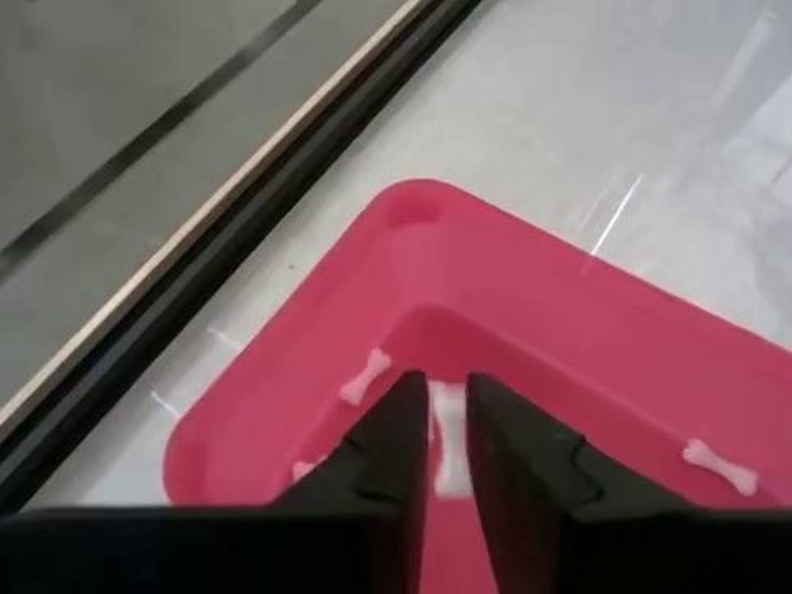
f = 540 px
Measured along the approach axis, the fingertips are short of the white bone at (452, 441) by 0.074 m.
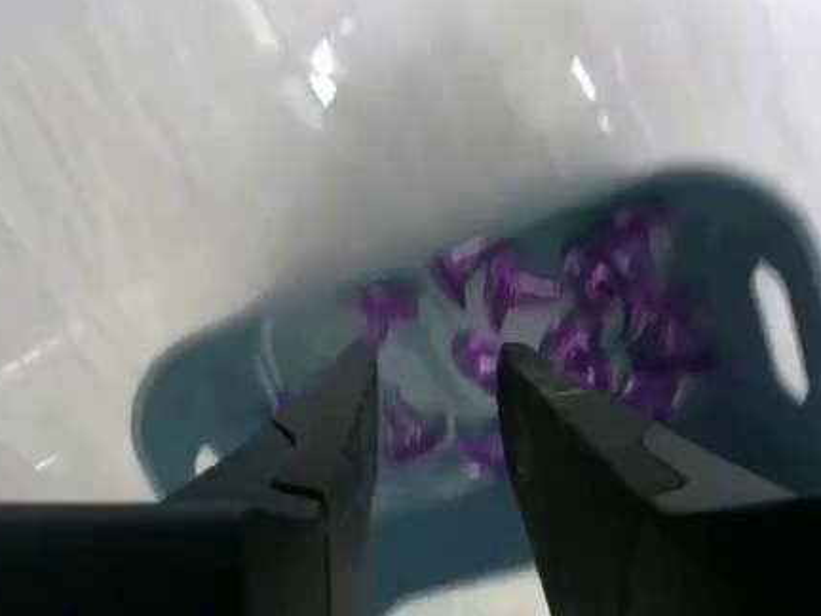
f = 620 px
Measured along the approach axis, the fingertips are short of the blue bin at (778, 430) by 0.031 m.
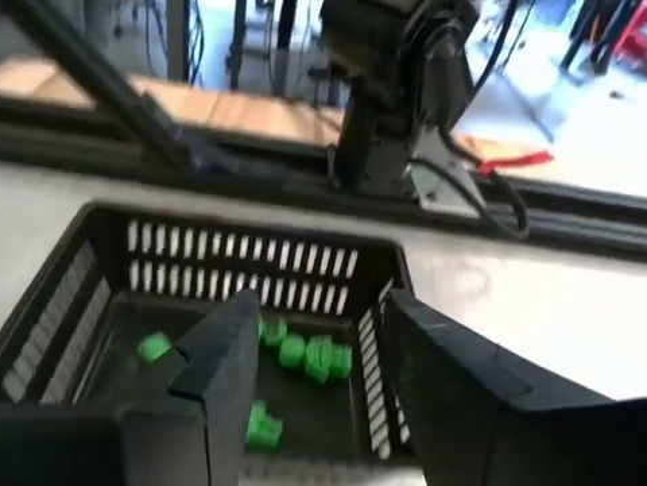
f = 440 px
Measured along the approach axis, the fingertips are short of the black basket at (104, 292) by 0.097 m.
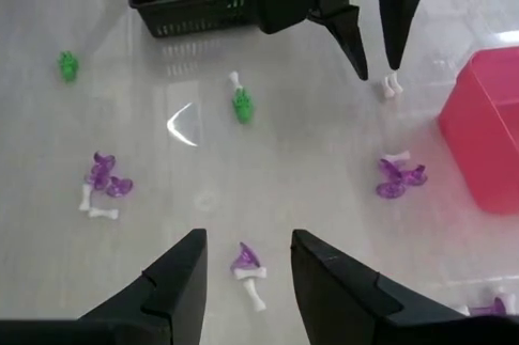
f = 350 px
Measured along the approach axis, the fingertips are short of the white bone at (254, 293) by 0.124 m.
